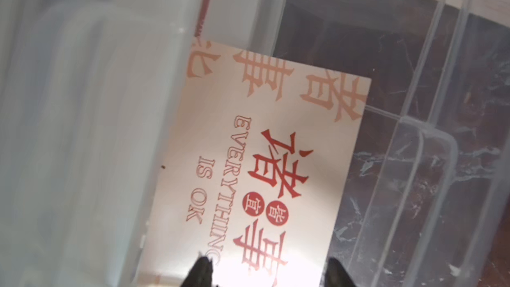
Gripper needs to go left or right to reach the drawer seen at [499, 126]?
It's right for the drawer seen at [499, 126].
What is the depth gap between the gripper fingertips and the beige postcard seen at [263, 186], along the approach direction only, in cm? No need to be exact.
Close to 5 centimetres.
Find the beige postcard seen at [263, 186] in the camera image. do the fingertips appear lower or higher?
In the camera image, the fingertips appear lower than the beige postcard seen at [263, 186].
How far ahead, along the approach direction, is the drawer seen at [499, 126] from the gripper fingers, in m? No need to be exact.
0.10 metres forward.
